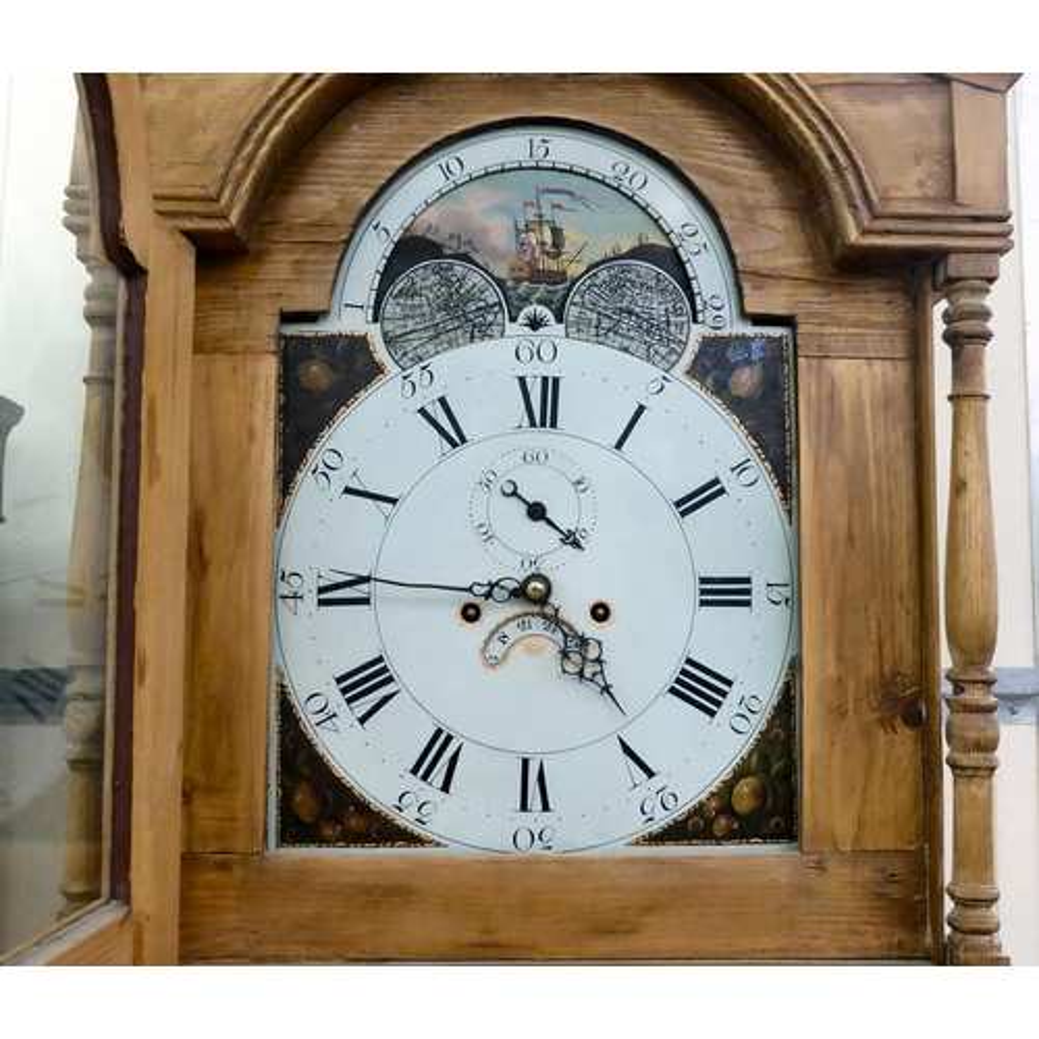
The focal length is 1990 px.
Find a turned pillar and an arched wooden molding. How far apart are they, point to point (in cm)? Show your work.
Turned pillar: at (90, 560), depth ~ 116.3 cm
Arched wooden molding: at (763, 98), depth ~ 125.8 cm
Difference across the image ~ 49.7 cm
Depth difference = 125.8 - 116.3 = 9.5 cm
Distance = sqrt(difference across the image**2 + depth difference**2) = sqrt(49.7**2 + 9.5**2) = 50.6 cm
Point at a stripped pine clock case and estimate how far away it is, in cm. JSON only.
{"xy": [564, 468], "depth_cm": 127.8}
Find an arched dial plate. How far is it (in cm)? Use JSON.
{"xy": [535, 505], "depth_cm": 126.9}
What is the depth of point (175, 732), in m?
1.224
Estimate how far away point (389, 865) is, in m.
1.236
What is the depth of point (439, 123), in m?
1.294
